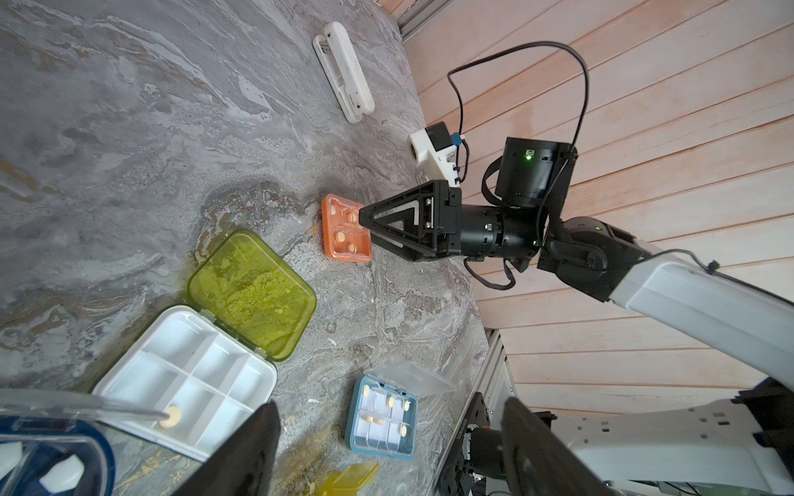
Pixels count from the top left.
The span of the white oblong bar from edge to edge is 1.8 inches.
